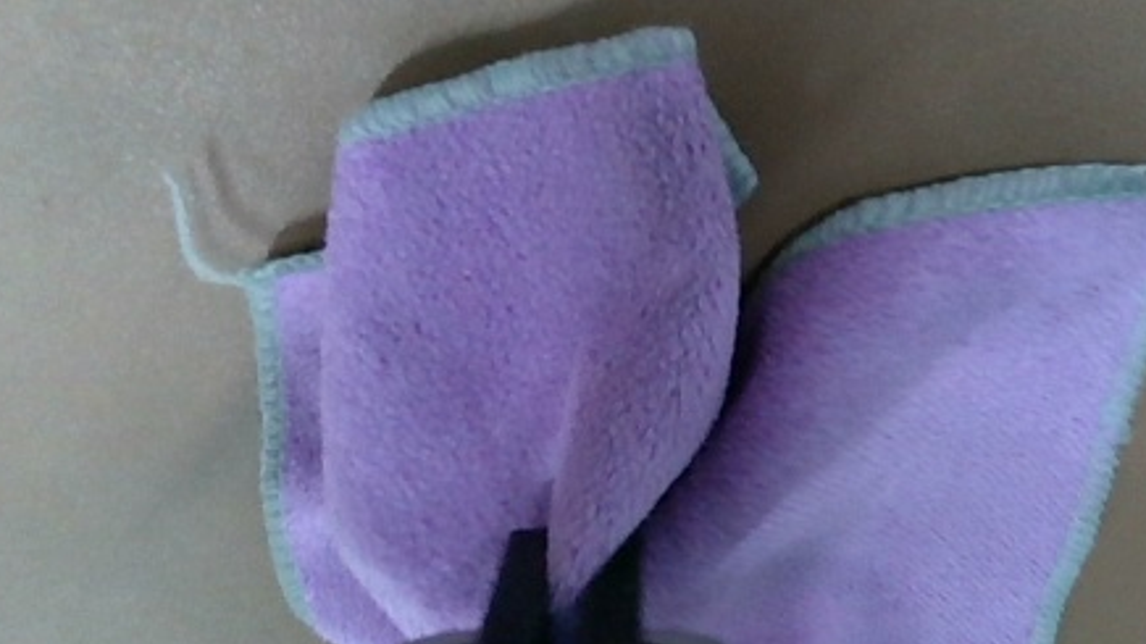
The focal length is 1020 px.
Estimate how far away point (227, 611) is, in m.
0.232
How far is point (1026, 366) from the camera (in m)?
0.168
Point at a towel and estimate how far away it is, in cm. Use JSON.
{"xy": [855, 450], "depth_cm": 16.8}
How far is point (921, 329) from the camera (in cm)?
16.4
